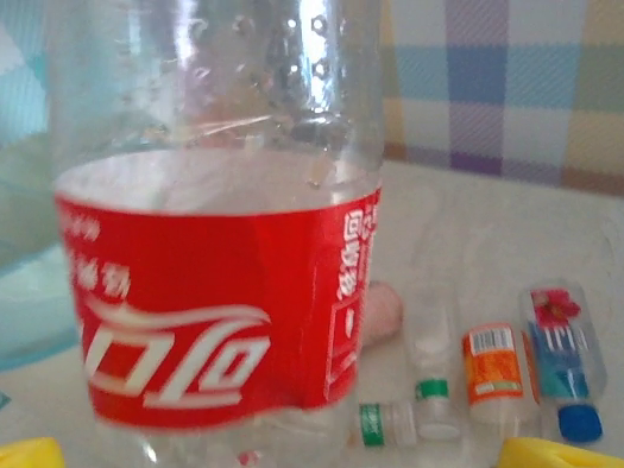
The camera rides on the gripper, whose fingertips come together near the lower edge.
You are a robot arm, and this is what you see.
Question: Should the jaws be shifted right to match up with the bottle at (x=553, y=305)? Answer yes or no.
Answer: Yes

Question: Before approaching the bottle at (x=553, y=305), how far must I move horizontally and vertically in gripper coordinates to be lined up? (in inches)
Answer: The gripper should go 10.5 inches right and 5.5 inches down.

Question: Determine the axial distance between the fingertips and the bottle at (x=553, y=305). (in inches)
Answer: 12.7 inches ahead.

